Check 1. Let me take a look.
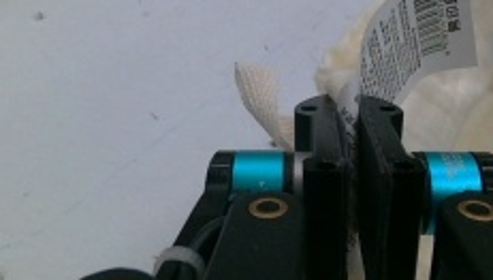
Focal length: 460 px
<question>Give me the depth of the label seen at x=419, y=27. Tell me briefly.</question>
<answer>It's 14.5 cm away.</answer>
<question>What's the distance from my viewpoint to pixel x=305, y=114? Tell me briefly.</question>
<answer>Somewhere near 10.1 cm.</answer>
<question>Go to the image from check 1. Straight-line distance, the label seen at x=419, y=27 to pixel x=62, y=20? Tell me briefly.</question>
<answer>It's about 19.5 cm.</answer>
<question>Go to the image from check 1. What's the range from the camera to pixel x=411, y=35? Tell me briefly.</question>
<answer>About 14.5 cm.</answer>
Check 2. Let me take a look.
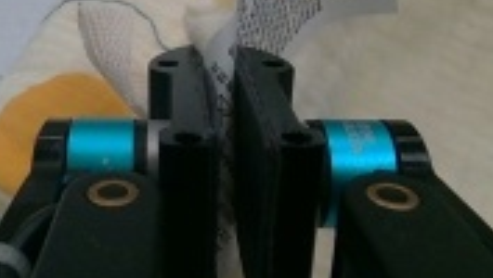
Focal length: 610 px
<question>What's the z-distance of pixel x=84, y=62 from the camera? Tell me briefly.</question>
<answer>Estimated at 14.2 cm.</answer>
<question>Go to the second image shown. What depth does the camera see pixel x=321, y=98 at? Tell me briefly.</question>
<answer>Roughly 16.1 cm from the viewpoint.</answer>
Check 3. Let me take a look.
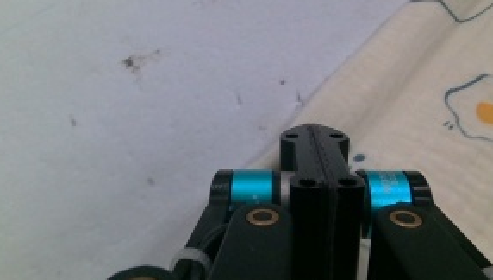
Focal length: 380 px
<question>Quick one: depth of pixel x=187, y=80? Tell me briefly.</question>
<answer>It's roughly 13.0 cm from the lens.</answer>
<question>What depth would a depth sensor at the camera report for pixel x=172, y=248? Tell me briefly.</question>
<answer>Pixel x=172, y=248 sits about 10.4 cm away.</answer>
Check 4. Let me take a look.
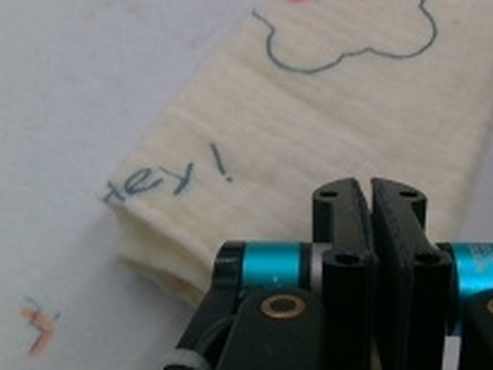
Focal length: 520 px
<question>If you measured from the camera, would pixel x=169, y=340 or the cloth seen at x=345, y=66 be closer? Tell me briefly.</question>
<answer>Should be pixel x=169, y=340.</answer>
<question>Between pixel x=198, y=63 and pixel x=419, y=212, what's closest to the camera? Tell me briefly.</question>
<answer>It looks like pixel x=419, y=212 is nearer.</answer>
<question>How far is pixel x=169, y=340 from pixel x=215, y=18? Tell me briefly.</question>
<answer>~10.6 cm</answer>
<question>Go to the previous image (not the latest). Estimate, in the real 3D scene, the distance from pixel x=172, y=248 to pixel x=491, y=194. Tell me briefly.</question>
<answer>Straight line: 10.1 cm.</answer>
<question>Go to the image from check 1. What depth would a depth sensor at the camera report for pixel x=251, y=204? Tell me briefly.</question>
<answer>Pixel x=251, y=204 sits about 7.4 cm away.</answer>
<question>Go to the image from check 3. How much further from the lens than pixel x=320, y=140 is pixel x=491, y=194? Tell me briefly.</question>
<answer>Just about 2.2 cm.</answer>
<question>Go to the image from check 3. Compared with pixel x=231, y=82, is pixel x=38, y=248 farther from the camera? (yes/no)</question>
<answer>No.</answer>
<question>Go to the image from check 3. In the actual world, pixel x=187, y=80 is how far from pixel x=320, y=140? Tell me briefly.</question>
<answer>Roughly 5.7 cm.</answer>
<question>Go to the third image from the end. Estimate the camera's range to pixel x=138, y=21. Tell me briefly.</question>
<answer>Around 14.2 cm.</answer>
